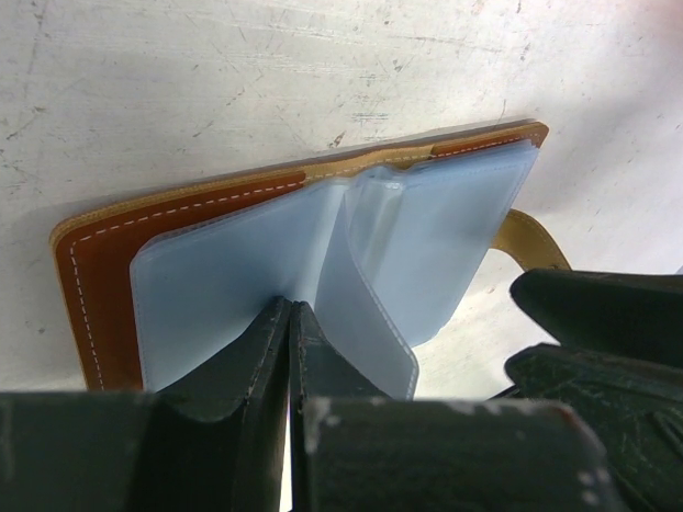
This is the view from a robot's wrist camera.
### Camera view: the card holder located at x=365, y=246 left or right of the gripper? Answer in JSON.
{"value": "right"}

### Give the depth of the card holder located at x=365, y=246 relative to the camera. Report lengths in cm. Answer in JSON.
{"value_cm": 14.1}

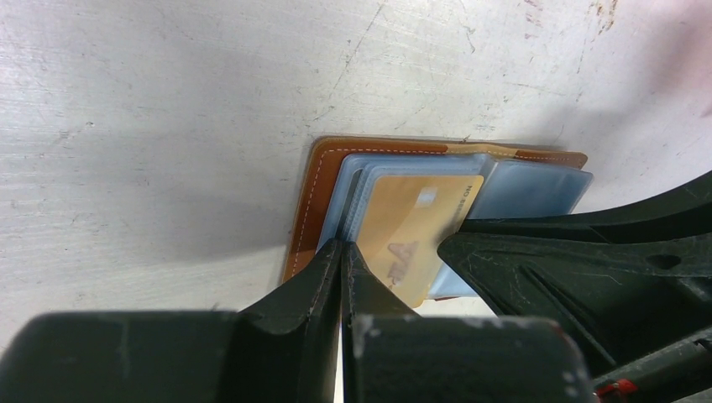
### Camera view: the gold plastic credit card left or right of the gripper? Answer in JSON.
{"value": "right"}

### Give the depth of the gold plastic credit card relative to the camera. Report lengths in cm. Answer in JSON.
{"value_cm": 15.2}

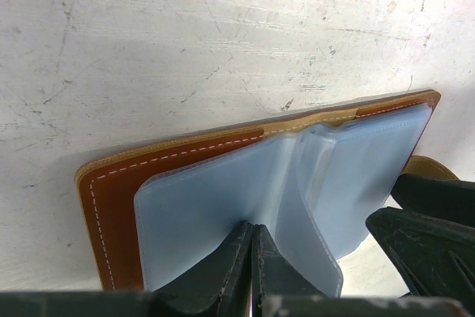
### Camera view: the card holder located at x=302, y=183 left or right of the gripper? Answer in JSON.
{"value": "right"}

### Give the depth of the card holder located at x=302, y=183 relative to the camera. Report lengths in cm. Answer in JSON.
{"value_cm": 14.1}

